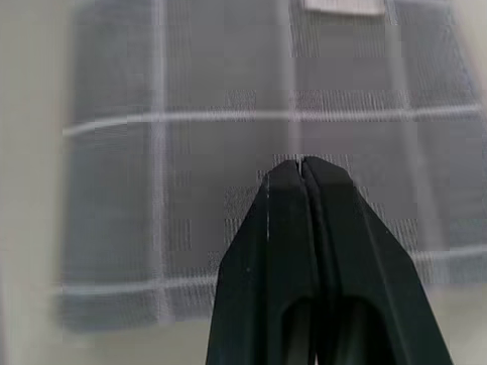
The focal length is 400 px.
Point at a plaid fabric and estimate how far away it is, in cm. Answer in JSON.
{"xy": [209, 78], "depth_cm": 10.9}
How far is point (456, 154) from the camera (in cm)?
11.5
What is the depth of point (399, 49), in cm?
12.4
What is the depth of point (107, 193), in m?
0.10
